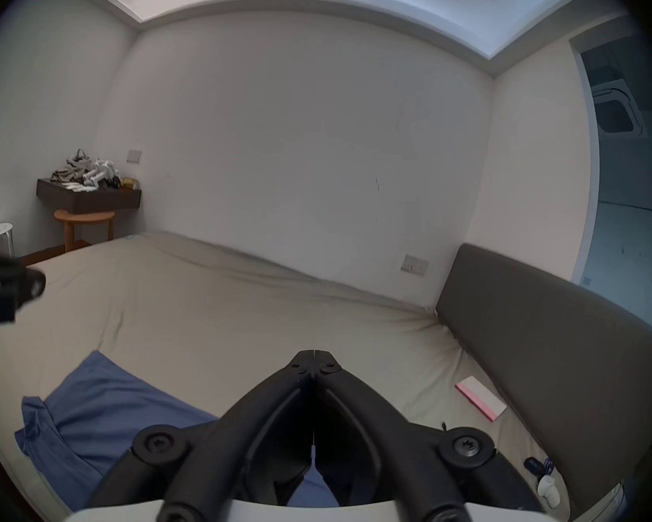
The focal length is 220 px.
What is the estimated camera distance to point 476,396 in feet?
1.962

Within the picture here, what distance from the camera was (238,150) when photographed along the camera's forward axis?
1186 millimetres

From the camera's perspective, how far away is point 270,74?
1.060m

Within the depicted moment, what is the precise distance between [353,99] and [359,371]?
4.578 ft

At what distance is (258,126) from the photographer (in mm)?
1151

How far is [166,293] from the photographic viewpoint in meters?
0.678

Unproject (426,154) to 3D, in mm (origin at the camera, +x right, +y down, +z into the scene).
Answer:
(619, -649, 1184)

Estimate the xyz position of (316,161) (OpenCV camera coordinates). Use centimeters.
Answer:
(-5.1, -57.5, 120.7)

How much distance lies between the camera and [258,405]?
65mm

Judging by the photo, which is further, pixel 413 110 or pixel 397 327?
pixel 413 110

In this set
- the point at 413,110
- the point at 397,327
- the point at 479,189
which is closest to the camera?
the point at 397,327

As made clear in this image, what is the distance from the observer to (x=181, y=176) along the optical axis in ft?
3.992

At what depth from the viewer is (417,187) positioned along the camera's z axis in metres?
1.236

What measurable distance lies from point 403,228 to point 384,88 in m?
0.894

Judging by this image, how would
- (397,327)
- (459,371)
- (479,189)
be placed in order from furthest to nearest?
(479,189) > (397,327) > (459,371)

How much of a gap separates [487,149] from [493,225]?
58.4cm

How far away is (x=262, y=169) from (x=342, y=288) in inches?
33.57

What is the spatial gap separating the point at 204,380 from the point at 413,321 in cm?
104.2

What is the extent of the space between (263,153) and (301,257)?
0.669 metres

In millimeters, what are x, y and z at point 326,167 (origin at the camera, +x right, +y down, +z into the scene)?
(5, -537, 1216)

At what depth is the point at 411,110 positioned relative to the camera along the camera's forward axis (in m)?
1.116

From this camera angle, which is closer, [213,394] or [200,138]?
[213,394]

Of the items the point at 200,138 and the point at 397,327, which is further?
the point at 200,138
